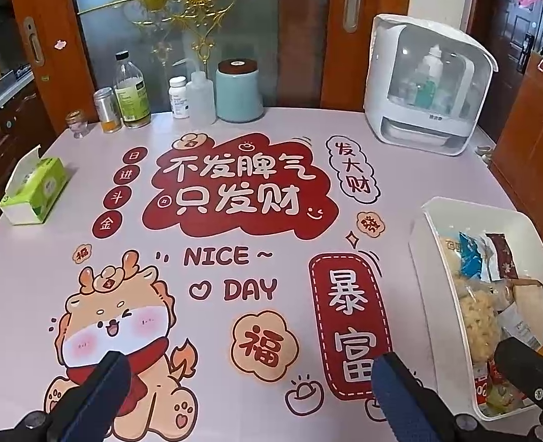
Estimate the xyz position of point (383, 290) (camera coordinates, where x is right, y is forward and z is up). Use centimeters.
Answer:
(15.6, 40.6, -9.1)

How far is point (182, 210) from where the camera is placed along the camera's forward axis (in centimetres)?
49.7

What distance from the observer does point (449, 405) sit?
0.266 m

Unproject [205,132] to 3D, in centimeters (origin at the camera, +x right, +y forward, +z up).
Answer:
(-14.3, 67.0, 20.1)

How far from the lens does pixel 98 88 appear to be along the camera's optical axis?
69.5 centimetres

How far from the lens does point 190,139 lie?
65.0cm

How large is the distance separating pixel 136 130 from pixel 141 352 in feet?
1.808

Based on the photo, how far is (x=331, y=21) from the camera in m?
0.626

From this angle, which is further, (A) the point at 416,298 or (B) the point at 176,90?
(B) the point at 176,90

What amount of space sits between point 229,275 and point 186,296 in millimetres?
65

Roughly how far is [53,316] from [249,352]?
28.8cm

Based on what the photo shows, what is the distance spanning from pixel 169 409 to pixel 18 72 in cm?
216.9

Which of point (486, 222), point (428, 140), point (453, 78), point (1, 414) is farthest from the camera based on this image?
point (428, 140)

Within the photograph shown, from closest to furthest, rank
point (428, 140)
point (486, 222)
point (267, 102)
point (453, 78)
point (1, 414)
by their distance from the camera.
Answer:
point (1, 414)
point (486, 222)
point (453, 78)
point (428, 140)
point (267, 102)

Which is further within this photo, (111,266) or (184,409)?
(111,266)

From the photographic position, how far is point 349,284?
41.0cm

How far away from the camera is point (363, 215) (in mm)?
505

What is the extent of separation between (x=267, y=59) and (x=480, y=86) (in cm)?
50.9

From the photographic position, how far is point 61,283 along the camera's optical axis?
15.28 inches

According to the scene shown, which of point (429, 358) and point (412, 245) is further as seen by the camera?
point (412, 245)

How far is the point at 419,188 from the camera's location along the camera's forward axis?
569mm

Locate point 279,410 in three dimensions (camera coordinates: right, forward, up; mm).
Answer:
(12, 293, -203)

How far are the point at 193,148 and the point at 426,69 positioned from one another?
1.730 feet
